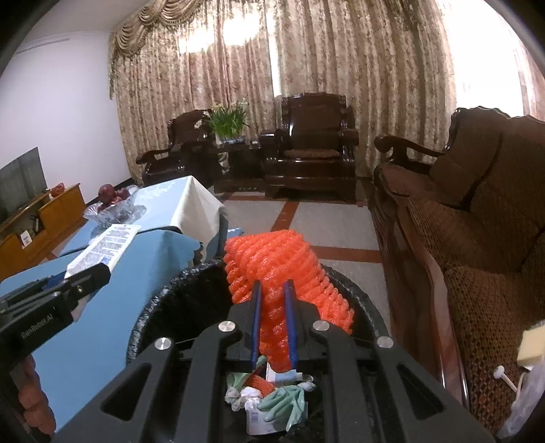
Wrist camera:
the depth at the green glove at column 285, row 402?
About 28.5 centimetres.
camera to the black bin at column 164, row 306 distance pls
About 26.8 centimetres.
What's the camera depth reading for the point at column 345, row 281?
About 29.3 centimetres.
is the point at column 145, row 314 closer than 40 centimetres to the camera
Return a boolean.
True
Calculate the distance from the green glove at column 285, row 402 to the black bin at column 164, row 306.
About 26.9 centimetres.
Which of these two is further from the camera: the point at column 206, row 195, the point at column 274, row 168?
The point at column 274, row 168.
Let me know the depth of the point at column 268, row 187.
About 187.3 centimetres.
